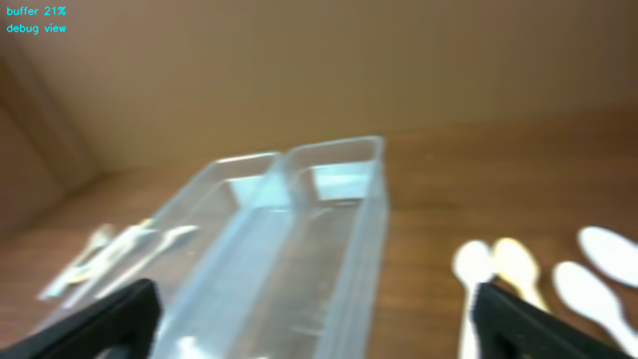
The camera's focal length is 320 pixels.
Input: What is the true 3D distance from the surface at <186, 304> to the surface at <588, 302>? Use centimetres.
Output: around 38.5 cm
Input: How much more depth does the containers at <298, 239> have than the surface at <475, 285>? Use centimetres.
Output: around 13.0 cm
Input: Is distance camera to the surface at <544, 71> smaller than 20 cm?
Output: no
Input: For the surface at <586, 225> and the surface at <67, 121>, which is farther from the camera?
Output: the surface at <67, 121>
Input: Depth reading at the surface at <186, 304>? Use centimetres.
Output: around 36.8 cm
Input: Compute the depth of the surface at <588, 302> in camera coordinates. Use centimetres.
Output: around 25.7 cm
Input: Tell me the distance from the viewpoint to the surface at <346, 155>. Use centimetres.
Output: around 41.8 cm
